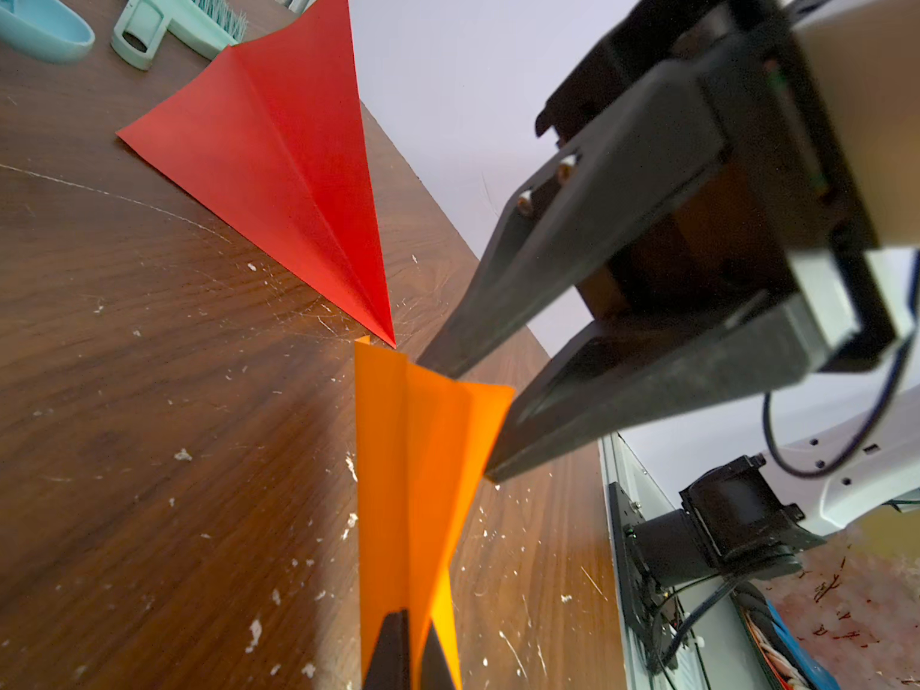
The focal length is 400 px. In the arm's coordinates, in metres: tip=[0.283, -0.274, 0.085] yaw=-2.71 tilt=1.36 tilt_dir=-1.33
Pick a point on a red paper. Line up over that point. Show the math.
Red paper: at (255, 138)
Spot straight below the gripper: (264, 683)
Error right in the image ≈ -0.098 m
Error up in the image ≈ 0.295 m
Image right, in the arm's axes = (cos(yaw), sin(yaw)) = (cos(-2.71), sin(-2.71)) = (-0.908, -0.418)
Image up, in the arm's axes = (-sin(yaw), cos(yaw)) = (0.418, -0.908)
Move = error right × image right + error up × image up = -0.098 × (-0.908, -0.418) + 0.295 × (0.418, -0.908) = (0.212, -0.227) m
New position = tip + move = (0.283, -0.274) + (0.212, -0.227) = (0.495, -0.501) m
Distance to move = √(0.212² + (-0.227)²) = 0.311 m
Already lined up (within 0.02 m)? 0.311 ≥ 0.02, so no
